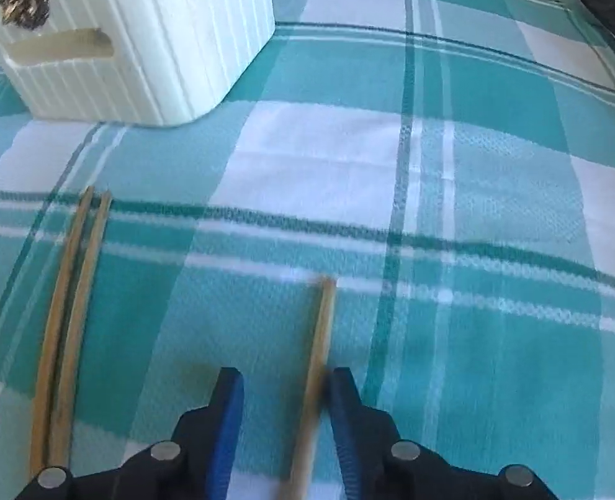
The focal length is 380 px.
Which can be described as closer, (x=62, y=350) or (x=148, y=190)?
(x=62, y=350)

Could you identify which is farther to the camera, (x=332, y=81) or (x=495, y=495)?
(x=332, y=81)

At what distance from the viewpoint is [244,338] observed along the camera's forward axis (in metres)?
0.132

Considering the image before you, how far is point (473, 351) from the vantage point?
0.413ft

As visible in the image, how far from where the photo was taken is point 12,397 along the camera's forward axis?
0.117m

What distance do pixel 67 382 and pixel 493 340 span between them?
0.537 ft

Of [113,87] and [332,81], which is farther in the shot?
[332,81]

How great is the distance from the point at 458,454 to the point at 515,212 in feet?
0.350

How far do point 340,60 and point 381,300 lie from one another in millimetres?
153

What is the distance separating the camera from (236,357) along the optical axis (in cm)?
12.8

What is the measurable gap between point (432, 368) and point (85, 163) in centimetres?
19.4

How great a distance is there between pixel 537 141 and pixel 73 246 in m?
0.243

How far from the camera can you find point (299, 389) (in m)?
0.122

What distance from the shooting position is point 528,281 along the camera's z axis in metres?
0.138

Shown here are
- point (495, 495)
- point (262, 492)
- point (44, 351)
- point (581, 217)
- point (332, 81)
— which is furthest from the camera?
point (332, 81)

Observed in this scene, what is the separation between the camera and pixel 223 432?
8.4 cm

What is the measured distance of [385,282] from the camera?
140 mm

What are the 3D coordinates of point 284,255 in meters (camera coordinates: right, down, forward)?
(-0.009, 0.002, 0.147)

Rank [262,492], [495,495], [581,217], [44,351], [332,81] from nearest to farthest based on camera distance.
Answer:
1. [495,495]
2. [262,492]
3. [44,351]
4. [581,217]
5. [332,81]

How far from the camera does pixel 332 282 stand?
14.1cm

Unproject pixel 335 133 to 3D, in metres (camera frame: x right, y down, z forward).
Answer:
(0.014, -0.057, 0.180)

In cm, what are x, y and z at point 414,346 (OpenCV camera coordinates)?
(3.8, 3.4, 12.8)

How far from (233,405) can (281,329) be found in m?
0.039
